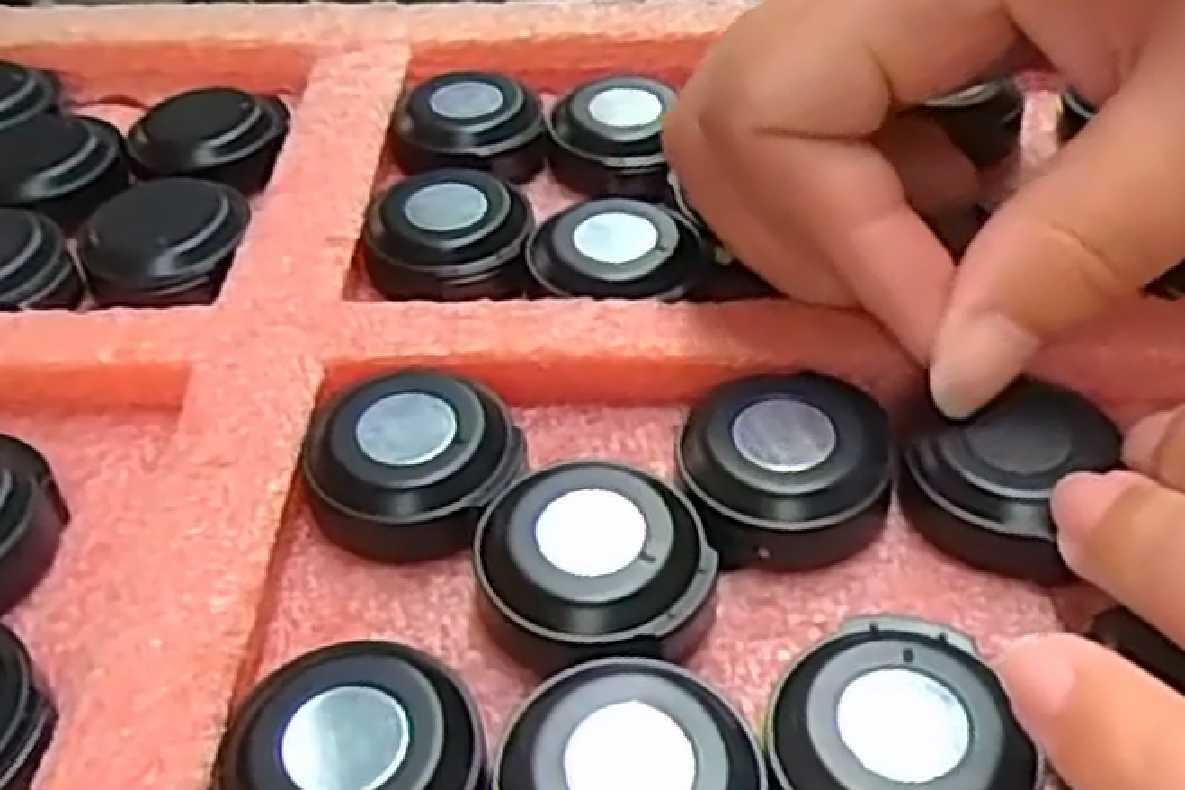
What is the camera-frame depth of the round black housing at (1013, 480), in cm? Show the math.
Opposite edges: (899, 464), (1120, 464)
True size parallel to the image plane ≈ 3.0 cm
Size in the image = 1120 - 899 = 221 px
Focal length ≈ 1260 px
Distance = focal length · true size / size in the image = 1260 · 3.0 / 221 = 17.1 cm
